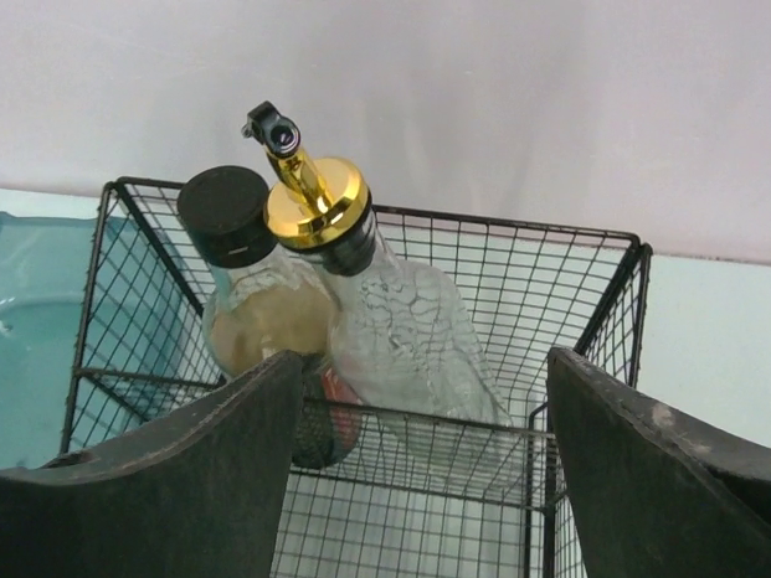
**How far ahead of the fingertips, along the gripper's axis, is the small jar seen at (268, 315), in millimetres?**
58 mm more.

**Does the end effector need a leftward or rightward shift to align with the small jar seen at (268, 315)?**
From what I can see, left.

